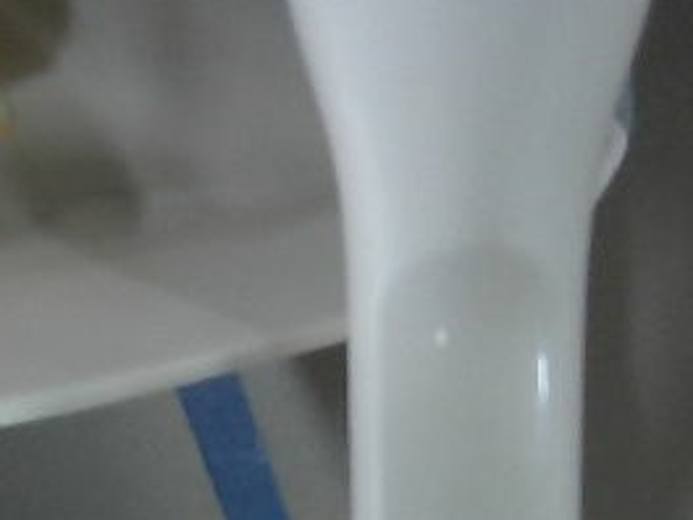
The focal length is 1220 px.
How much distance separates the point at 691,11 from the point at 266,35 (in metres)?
0.055

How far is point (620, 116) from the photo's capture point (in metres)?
0.164

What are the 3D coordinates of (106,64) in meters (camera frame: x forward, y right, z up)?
(0.167, -0.032, 0.026)

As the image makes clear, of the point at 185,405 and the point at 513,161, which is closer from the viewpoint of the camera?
the point at 513,161

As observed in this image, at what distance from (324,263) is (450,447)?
0.055 m

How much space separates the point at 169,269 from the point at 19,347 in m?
0.028

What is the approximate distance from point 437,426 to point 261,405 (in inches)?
2.64

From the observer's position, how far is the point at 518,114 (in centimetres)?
11.6

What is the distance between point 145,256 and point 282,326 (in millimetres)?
22

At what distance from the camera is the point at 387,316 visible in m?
0.120

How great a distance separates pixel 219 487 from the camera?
188 mm

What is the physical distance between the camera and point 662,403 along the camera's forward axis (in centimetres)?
17.8

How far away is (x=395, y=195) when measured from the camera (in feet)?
0.390

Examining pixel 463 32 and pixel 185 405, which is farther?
pixel 185 405

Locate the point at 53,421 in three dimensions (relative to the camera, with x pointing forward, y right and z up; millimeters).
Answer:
(185, -45, -25)

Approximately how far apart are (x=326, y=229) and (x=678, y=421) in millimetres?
60

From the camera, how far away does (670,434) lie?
0.590 feet

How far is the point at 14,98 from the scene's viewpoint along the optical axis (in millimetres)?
169

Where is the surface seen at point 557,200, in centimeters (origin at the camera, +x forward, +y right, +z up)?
(11.9, 2.0, 0.6)

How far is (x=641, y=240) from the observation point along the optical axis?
0.559 feet
